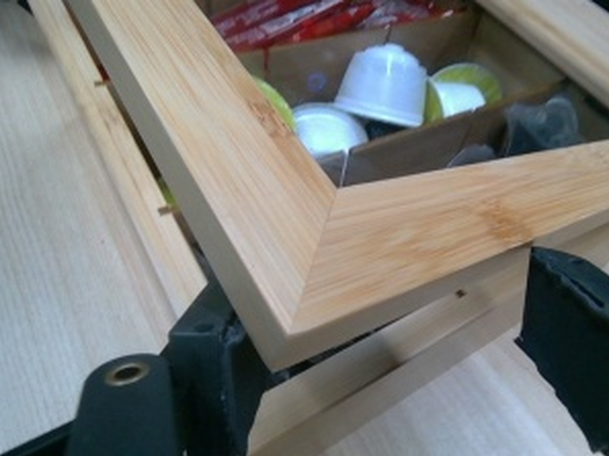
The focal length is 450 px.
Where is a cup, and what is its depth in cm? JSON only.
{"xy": [382, 89], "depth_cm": 21.1}
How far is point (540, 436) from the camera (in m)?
0.197
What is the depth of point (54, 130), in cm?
24.5
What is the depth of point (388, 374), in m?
0.127
